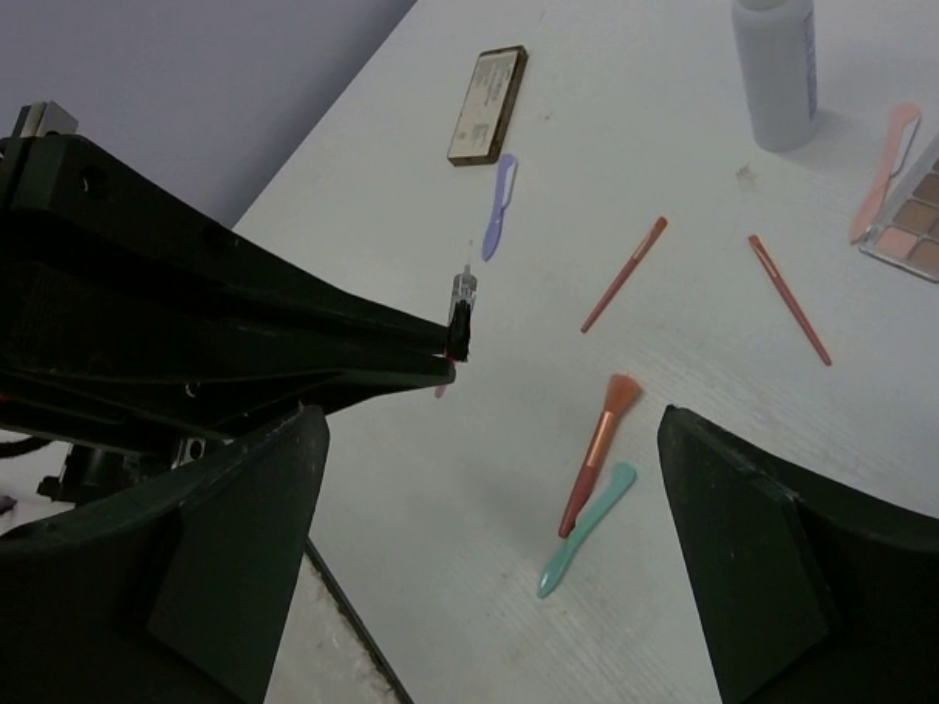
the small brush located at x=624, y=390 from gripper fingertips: 28 cm
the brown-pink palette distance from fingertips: 36 cm
